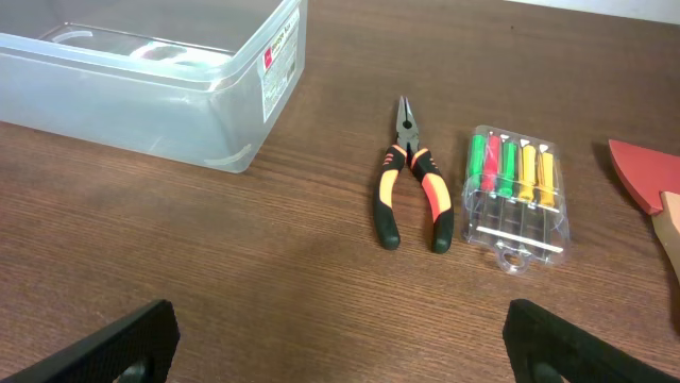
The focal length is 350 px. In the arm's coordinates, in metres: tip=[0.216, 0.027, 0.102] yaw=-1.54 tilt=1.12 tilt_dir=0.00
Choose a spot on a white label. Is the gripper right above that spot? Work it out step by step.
White label: pixel (279, 54)
Where the gripper would land: below the picture
Error right in the picture ≈ -0.042 m
Error up in the picture ≈ 0.214 m
Picture right, in the arm's axes = (cos(yaw), sin(yaw)) = (cos(-1.54), sin(-1.54)) = (0.031, -1.000)
Picture up, in the arm's axes = (-sin(yaw), cos(yaw)) = (1.000, 0.031)
Move = error right · picture right + error up · picture up = -0.042 · (0.031, -1.000) + 0.214 · (1.000, 0.031) = (0.213, 0.049) m
New position = tip + move = (0.216, 0.027) + (0.213, 0.049) = (0.429, 0.076) m
Length of the move = √(0.213² + 0.049²) = 0.219 m
Lined up (within 0.02 m)? 0.219 ≥ 0.02, so no
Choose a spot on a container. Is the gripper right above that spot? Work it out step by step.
Container: pixel (515, 223)
Where the gripper would land: below the picture
Error right in the picture ≈ 0.131 m
Error up in the picture ≈ 0.102 m
Picture right, in the arm's axes = (cos(yaw), sin(yaw)) = (cos(-1.54), sin(-1.54)) = (0.031, -1.000)
Picture up, in the arm's axes = (-sin(yaw), cos(yaw)) = (1.000, 0.031)
Move = error right · picture right + error up · picture up = 0.131 · (0.031, -1.000) + 0.102 · (1.000, 0.031) = (0.106, -0.128) m
New position = tip + move = (0.216, 0.027) + (0.106, -0.128) = (0.322, -0.101) m
Length of the move = √(0.106² + (-0.128)²) = 0.166 m
Lined up (within 0.02 m)? 0.166 ≥ 0.02, so no
